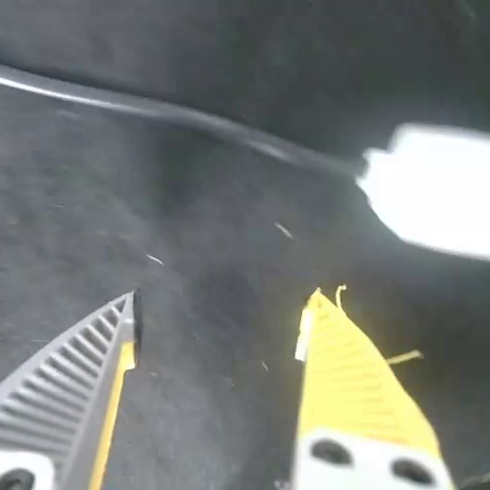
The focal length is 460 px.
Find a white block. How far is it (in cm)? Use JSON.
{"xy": [454, 204], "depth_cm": 13.8}
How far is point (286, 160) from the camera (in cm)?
13.7
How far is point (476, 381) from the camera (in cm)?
17.6
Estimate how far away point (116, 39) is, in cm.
12.0
